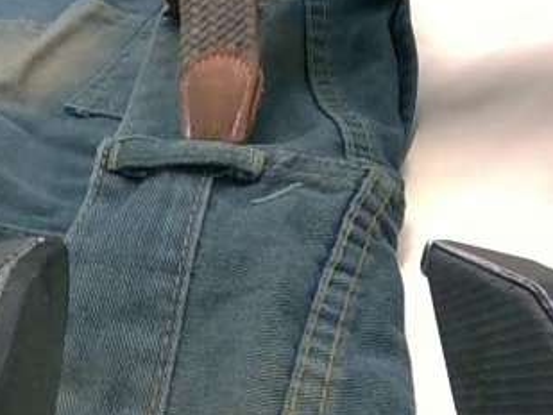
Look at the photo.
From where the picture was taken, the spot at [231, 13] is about 11.3 in away.
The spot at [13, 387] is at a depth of 2.5 in.
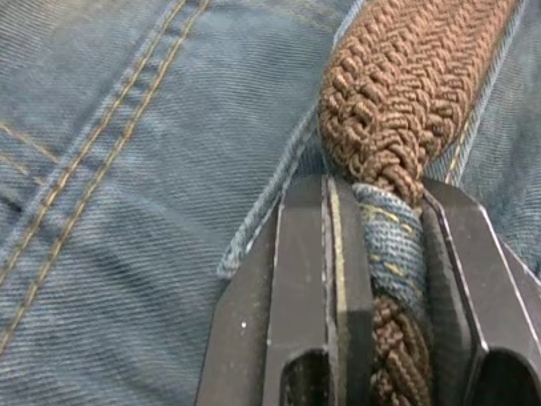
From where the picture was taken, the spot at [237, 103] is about 4.5 in away.
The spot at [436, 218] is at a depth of 2.8 in.
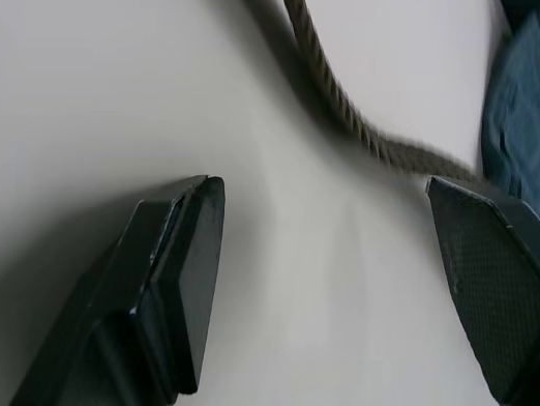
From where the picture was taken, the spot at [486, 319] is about 2.8 in away.
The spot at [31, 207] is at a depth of 2.8 in.
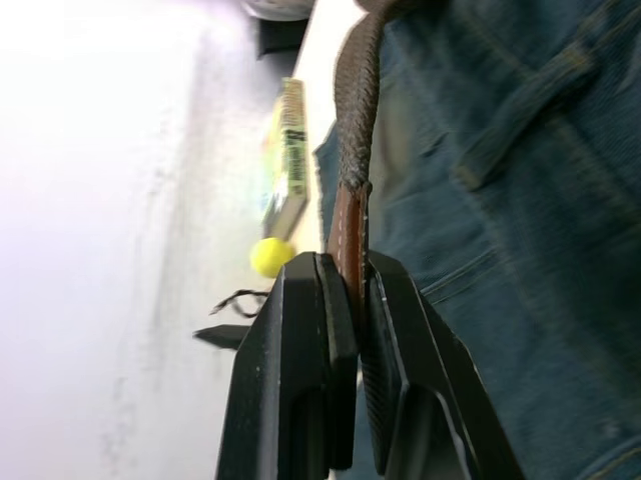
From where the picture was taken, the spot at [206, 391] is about 22.8 in away.
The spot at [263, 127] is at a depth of 32.6 in.
